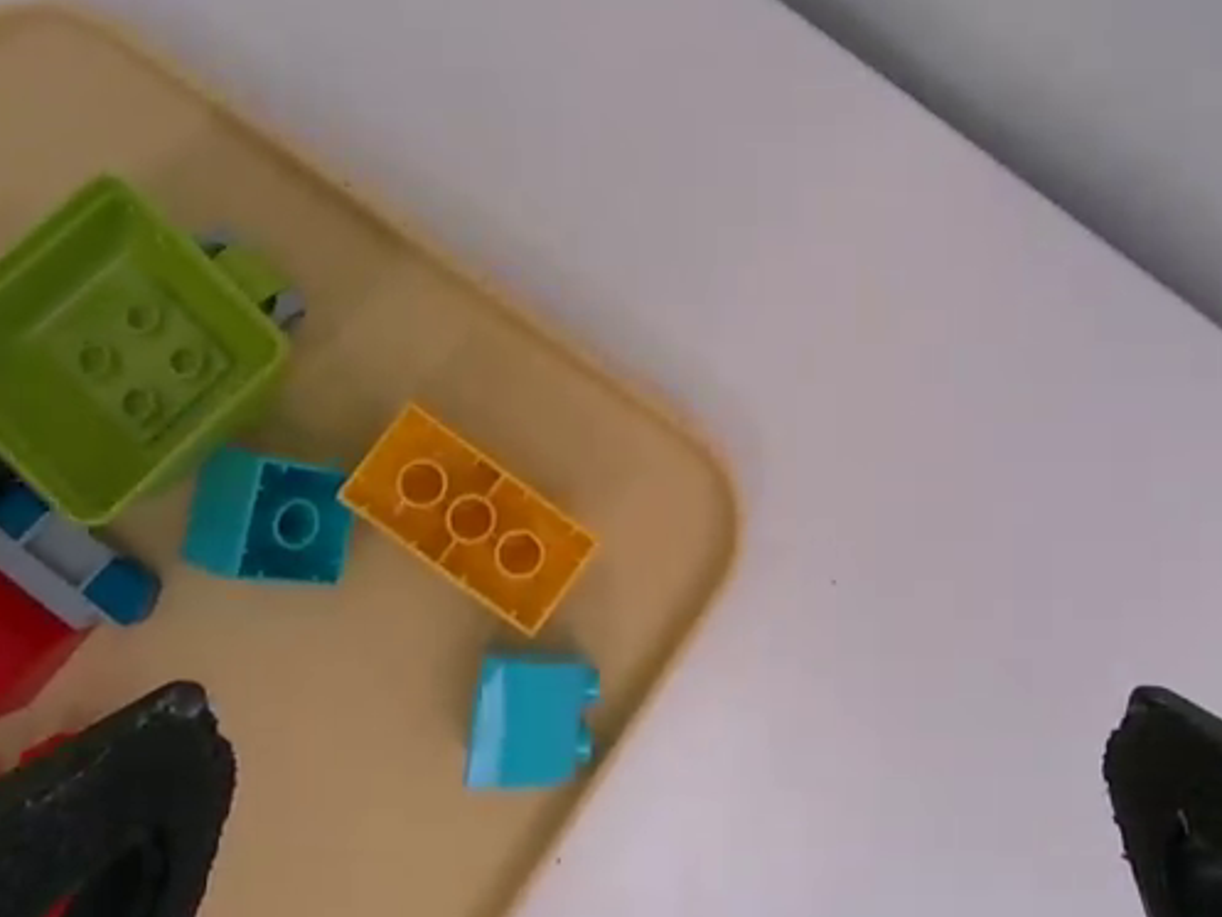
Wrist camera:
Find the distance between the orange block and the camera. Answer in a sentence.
Measured from the camera, the orange block is 10.3 inches away.
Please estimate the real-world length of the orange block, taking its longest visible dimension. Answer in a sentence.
The maximum extent of the orange block is roughly 2.6 inches.
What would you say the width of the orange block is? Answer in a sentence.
The physical width of the orange block comes out to 1.3 inches.
